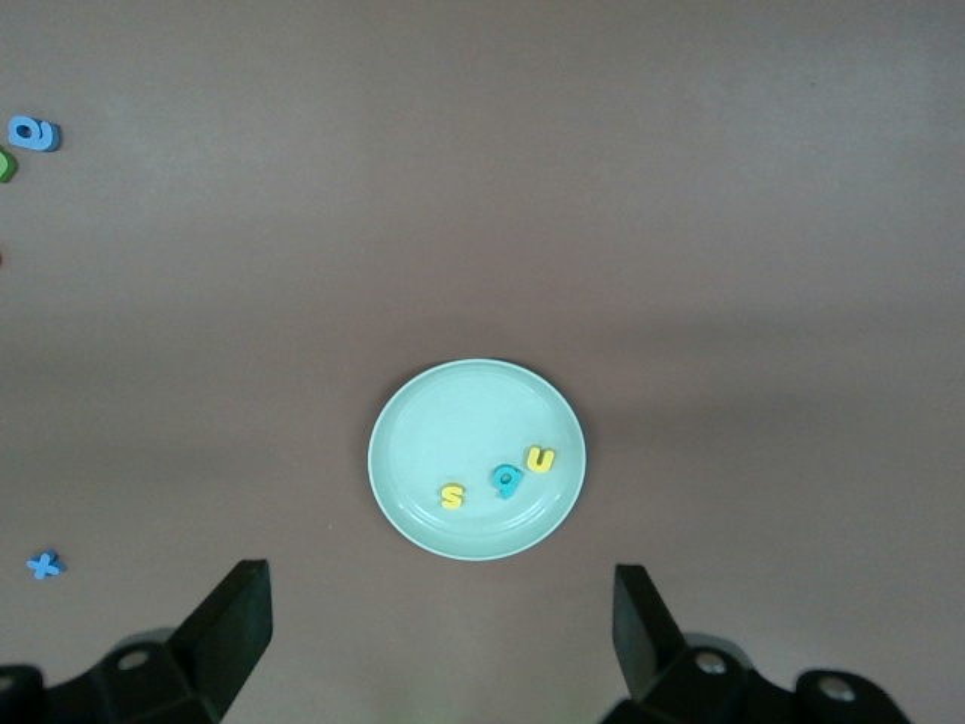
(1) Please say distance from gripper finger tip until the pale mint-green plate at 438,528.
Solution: 0.410 m, roughly.
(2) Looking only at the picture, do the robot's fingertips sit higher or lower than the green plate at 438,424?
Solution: In the picture, the robot's fingertips appear lower than the green plate at 438,424.
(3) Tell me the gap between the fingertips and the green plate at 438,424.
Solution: Roughly 0.379 m.
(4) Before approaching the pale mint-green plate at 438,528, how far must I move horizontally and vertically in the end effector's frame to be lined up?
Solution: Shift 0.032 m to the left and 0.143 m down.
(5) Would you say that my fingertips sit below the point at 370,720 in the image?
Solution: No.
